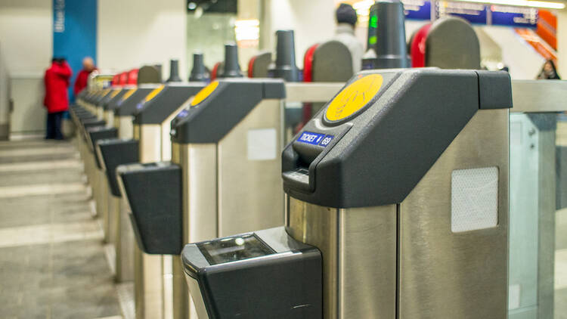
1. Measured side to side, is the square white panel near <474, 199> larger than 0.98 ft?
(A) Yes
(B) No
(B) No
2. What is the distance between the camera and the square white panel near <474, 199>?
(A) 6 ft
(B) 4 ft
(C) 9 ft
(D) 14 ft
(A) 6 ft
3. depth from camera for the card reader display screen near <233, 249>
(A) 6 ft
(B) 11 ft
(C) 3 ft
(A) 6 ft
